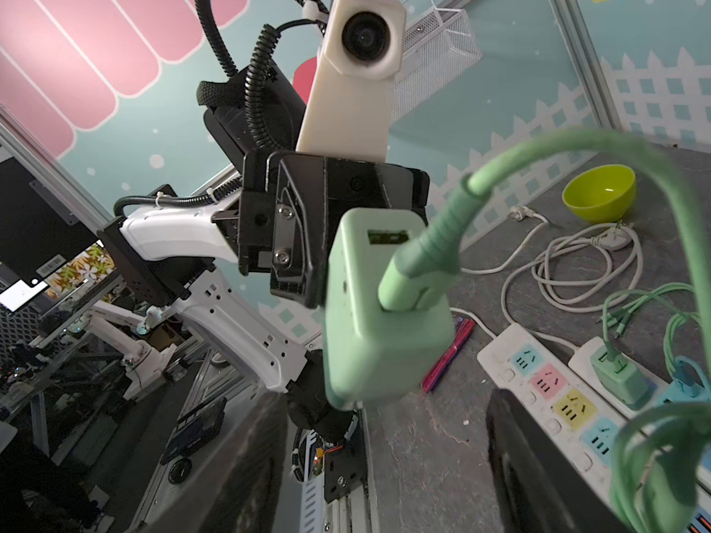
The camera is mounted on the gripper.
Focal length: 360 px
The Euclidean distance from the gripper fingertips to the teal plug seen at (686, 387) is 13.3 inches.
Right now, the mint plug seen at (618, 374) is 13.7 inches from the gripper tips.
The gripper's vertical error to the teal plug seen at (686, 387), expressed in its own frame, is 6.7 inches down.
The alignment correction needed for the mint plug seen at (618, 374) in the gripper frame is 8.7 inches right and 7.7 inches down.
